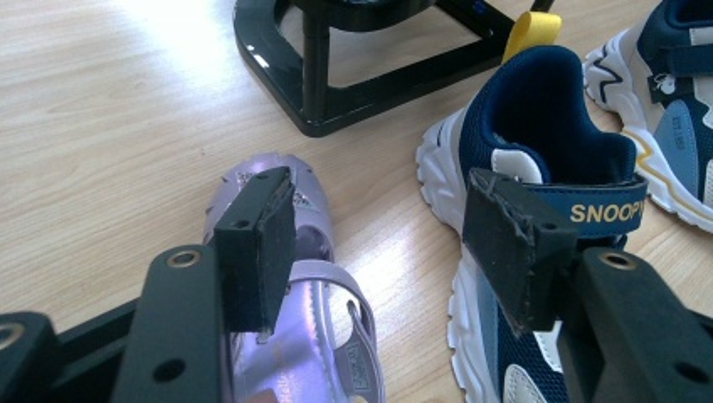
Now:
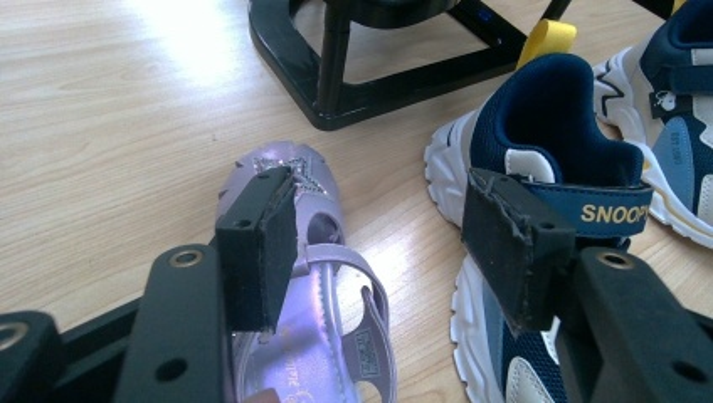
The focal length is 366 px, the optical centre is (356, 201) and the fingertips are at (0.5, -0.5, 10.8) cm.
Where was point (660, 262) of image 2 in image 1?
[666, 253]
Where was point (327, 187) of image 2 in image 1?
[313, 198]
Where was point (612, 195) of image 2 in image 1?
[602, 193]
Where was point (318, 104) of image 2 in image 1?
[305, 111]
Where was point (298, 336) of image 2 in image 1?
[290, 351]
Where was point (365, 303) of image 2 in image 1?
[351, 318]
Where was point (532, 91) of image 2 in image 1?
[517, 87]
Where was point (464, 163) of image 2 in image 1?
[455, 164]
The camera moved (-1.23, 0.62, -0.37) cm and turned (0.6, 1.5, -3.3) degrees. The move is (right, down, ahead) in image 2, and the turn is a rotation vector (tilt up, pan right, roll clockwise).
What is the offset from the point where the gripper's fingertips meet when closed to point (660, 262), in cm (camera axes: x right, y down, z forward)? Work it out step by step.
In image 1: (666, 253)
Lens distortion: small
With the camera's turn undone = (666, 253) rotated by (-0.6, -1.5, 3.3) degrees = (647, 273)
Parallax in x = 647 - 660 = -13 px
Pixels from centre = 647 - 356 = 291 px
Depth = (focal length * move right - pixels from centre * move ahead) / parallax = (366 * (-1.23) - 291 * (-0.37)) / (-13) = (-450.18 - (-107.67)) / (-13) = -342.51 / (-13) = 26.3 cm
Right of the camera ≈ 22.1 cm
Down from the camera ≈ 4.5 cm
From the fingertips = (right, down, depth) - fingertips = (22.1, 4.5, 26.3) - (0.5, -0.5, 10.8) = (21.6, 5.0, 15.5) cm
Would closing now pinch that exact spot? no
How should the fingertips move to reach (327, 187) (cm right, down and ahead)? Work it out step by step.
In image 1: (313, 198)
Lens distortion: small
With the camera's turn undone = (313, 198) rotated by (-0.6, -1.5, 3.3) degrees = (303, 199)
Parallax in x = 303 - 327 = -24 px
Pixels from centre = 303 - 356 = -53 px
Depth = (focal length * move right - pixels from centre * move ahead) / parallax = (366 * (-1.23) - (-53) * (-0.37)) / (-24) = (-450.18 - 19.61) / (-24) = -469.79 / (-24) = 19.6 cm
Right of the camera = (x - centre x) * depth / focal length = (327 - 356) * 19.6 / 366 = -1.6 cm
Down from the camera = (y - centre y) * depth / focal length = (187 - 201) * 19.6 / 366 = -0.7 cm
From the fingertips = (right, down, depth) - fingertips = (-1.6, -0.7, 19.6) - (0.5, -0.5, 10.8) = (-2.1, -0.2, 8.8) cm
Would closing now pinch that exact spot? no
